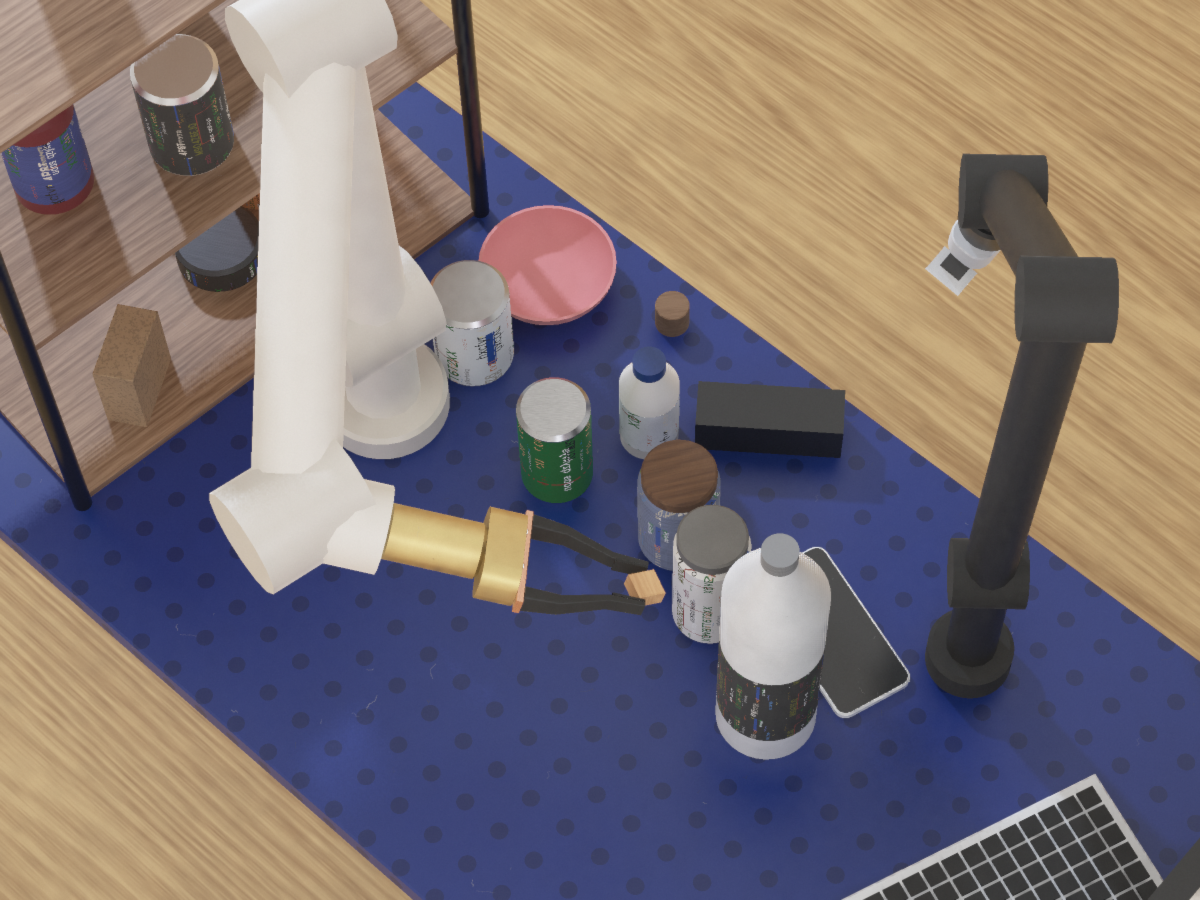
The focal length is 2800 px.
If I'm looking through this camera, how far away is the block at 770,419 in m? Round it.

Somewhere near 2.5 metres.

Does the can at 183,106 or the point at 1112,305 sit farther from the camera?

That's the can at 183,106.

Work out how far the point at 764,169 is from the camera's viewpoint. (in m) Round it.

3.9 metres.

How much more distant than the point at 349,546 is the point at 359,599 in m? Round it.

Looks like 0.4 metres.

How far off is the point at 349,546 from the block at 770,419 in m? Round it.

It comes to 0.5 metres.

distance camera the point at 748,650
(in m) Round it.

2.3 metres from the camera.

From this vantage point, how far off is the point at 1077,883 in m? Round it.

2.4 metres or so.

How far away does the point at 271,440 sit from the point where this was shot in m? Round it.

It's about 2.1 metres away.

